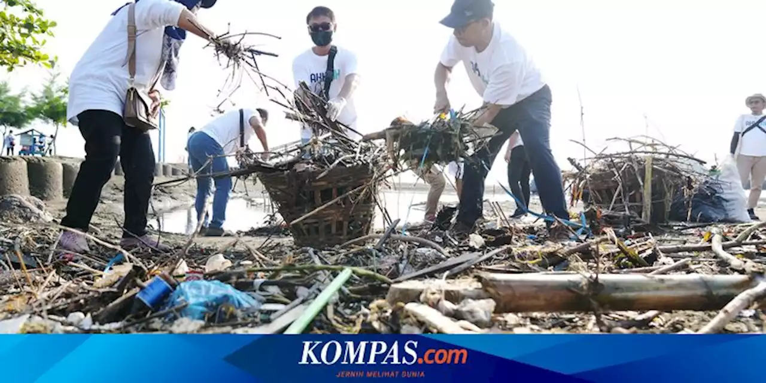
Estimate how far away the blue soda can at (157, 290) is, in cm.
108.7
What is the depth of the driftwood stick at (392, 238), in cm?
180.1
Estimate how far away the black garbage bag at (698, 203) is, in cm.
356.2
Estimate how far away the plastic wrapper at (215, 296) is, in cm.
106.9
